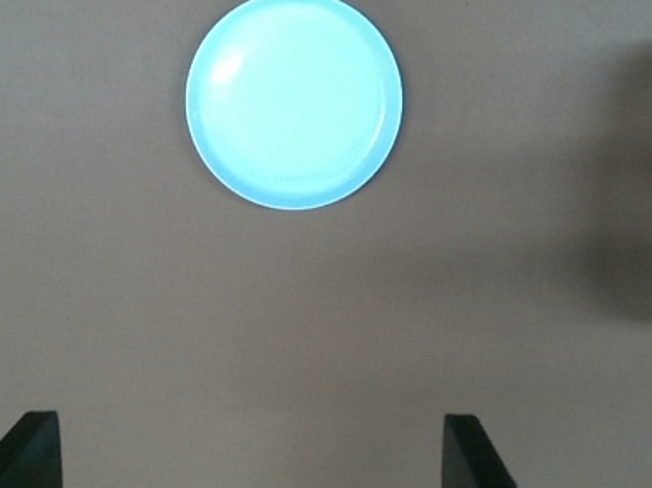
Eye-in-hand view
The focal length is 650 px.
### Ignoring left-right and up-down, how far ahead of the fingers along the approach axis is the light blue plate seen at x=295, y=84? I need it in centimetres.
Looks like 41.7 cm.

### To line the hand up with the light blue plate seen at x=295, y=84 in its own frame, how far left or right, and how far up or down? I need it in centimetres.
Go 1.3 cm right and 13.1 cm up.

